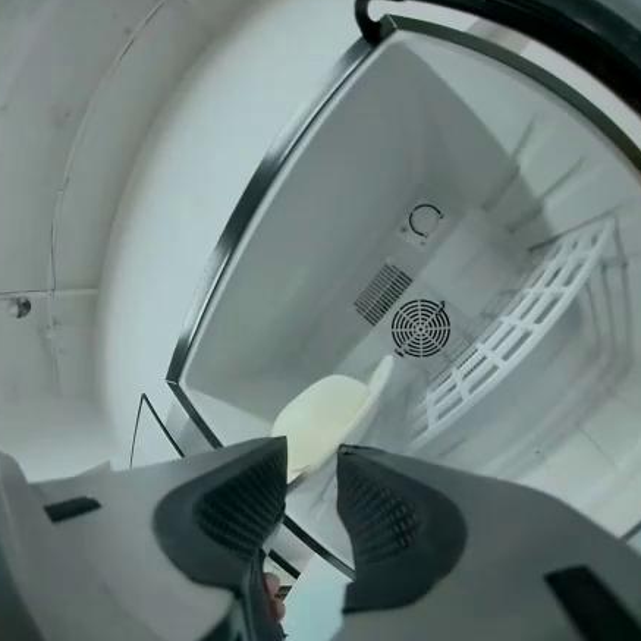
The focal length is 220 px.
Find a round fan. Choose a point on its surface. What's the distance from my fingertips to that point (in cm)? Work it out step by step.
Where the fingertips would meet: at (297, 437), depth ≈ 10.7 cm
Round fan: at (421, 327), depth ≈ 28.2 cm
Forward = object depth − fingertip depth = 28.2 − 10.7 = 17.5 cm
Right of the fingertips ≈ 15.7 cm
Down from the fingertips ≈ -6.0 cm
Total distance = √(forward² + right² + down²) = √(17.5² + 15.7² + (-6.0)²) = 24.3 cm
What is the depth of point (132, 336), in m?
1.257
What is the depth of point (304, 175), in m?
0.133
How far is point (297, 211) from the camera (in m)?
0.156
